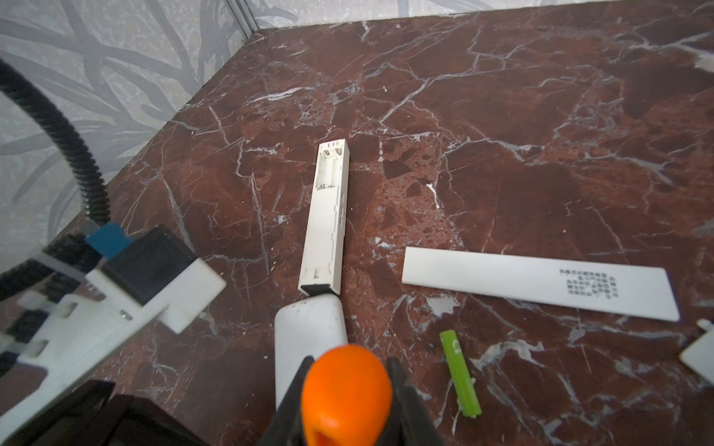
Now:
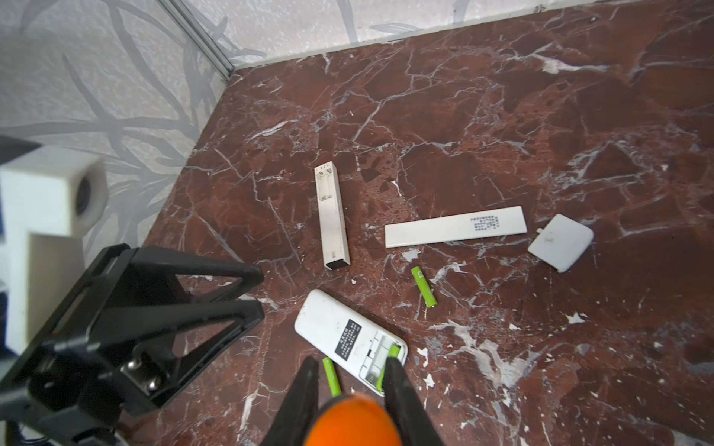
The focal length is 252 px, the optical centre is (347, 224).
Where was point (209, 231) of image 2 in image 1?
[168, 201]
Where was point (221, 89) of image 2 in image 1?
[238, 47]
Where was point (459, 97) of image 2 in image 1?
[547, 87]
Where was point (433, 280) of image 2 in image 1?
[477, 362]
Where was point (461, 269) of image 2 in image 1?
[533, 356]
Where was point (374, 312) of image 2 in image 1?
hidden
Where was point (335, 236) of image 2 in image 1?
[325, 246]
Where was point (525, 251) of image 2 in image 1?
[673, 357]
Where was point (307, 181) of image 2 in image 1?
[307, 162]
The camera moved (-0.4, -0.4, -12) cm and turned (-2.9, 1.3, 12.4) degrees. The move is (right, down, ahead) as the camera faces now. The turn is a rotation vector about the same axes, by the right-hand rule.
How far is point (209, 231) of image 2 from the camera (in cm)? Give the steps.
Same point in image 1: (168, 201)
Lens distortion: small
Corrected for the turn = (168, 201) rotated by (2.9, -1.3, -12.4) degrees = (157, 228)
Shift in x = 157 − 209 = -52 px
Pixels from centre = 157 − 347 = -190 px
Depth = (focal length × move right − pixels from centre × move ahead) ÷ shift = (252 × (-0.4) − (-190) × (-12)) ÷ (-52) = (-100.8 − 2280) ÷ (-52) = -2380.8 ÷ (-52) = 45.8 cm
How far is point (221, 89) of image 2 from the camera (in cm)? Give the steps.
Same point in image 1: (238, 47)
Lens distortion: small, but non-square pixels can throw off triangulation
Depth ≈ 71.4 cm
